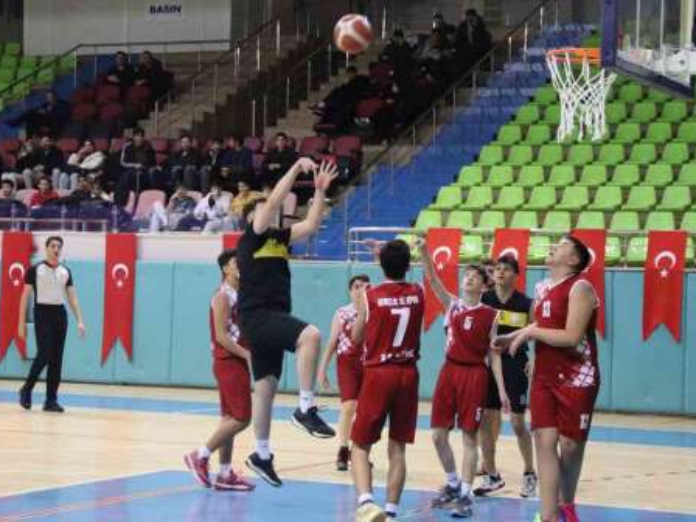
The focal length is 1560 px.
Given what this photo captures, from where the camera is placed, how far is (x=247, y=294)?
11710 mm

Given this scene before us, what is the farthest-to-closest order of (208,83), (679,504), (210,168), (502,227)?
(208,83), (210,168), (502,227), (679,504)

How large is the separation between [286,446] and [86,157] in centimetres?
1298

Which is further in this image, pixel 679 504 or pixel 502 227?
pixel 502 227

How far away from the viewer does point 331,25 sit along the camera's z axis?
108 feet

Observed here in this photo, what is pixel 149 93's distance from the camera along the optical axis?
100ft

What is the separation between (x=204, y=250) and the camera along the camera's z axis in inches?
900

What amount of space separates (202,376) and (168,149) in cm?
638

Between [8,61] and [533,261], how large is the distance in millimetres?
17047

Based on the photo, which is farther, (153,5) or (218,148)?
(153,5)

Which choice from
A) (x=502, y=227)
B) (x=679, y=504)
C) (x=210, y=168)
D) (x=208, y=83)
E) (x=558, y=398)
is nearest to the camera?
(x=558, y=398)

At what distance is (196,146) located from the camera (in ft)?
87.8

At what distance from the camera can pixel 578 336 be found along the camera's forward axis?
9.91 metres

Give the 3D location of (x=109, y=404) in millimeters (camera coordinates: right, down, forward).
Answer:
(-3062, 1846, 20148)

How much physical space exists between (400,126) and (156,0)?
877cm

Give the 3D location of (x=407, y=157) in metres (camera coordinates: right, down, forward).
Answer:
(1.01, -1.75, 26.47)

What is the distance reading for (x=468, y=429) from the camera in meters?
11.6

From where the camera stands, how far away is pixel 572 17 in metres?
30.0

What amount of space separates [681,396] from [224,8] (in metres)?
16.4

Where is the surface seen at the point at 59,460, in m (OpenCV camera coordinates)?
(-2.58, 1.79, 14.06)

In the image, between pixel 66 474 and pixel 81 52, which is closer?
pixel 66 474

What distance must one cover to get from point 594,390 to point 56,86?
2415 centimetres

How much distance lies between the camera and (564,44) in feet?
89.9
